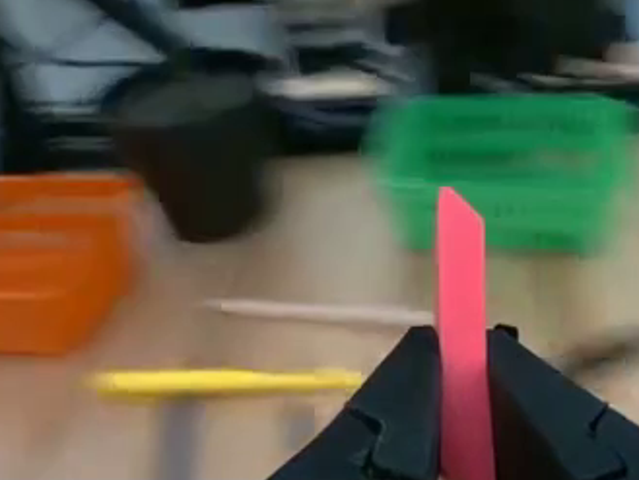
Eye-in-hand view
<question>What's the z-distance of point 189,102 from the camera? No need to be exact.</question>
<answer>0.40 m</answer>
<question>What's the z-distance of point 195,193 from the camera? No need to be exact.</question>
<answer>0.41 m</answer>
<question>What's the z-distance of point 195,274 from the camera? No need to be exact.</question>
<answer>0.42 m</answer>
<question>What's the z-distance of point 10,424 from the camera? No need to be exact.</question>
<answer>0.34 m</answer>
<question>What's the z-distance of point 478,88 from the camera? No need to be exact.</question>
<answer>0.45 m</answer>
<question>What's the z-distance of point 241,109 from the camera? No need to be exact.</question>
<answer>0.39 m</answer>
